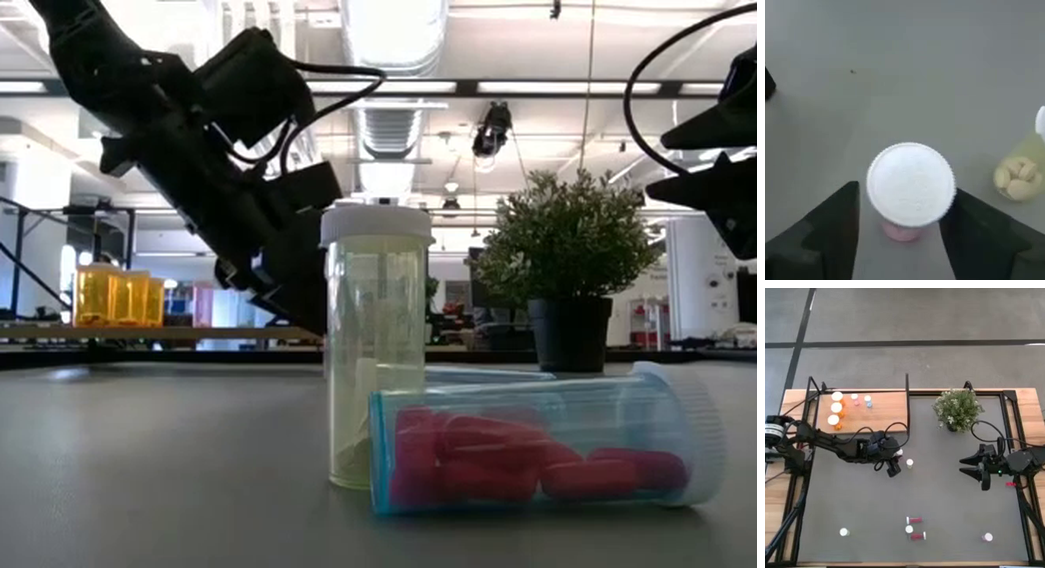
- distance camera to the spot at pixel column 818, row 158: 15 centimetres
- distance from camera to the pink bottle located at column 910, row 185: 9 centimetres
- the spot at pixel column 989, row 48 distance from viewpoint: 19 centimetres
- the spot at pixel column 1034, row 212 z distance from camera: 15 centimetres
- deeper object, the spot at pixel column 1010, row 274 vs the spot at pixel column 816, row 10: the spot at pixel column 816, row 10
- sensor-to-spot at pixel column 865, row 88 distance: 18 centimetres
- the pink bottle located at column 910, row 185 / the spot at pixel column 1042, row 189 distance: 7 centimetres
